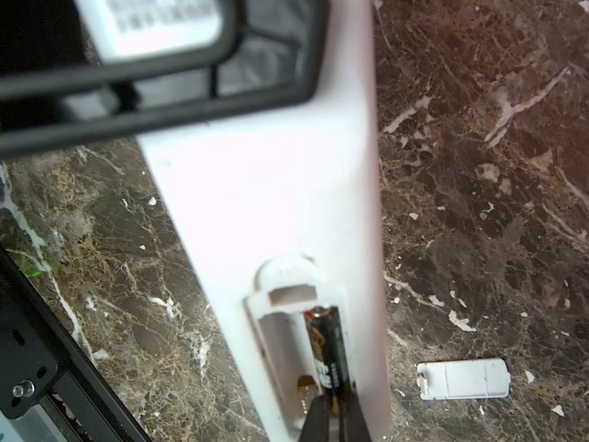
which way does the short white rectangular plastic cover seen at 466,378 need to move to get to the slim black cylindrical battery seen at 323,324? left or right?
left

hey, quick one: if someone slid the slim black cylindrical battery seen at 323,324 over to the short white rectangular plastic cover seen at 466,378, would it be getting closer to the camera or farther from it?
farther

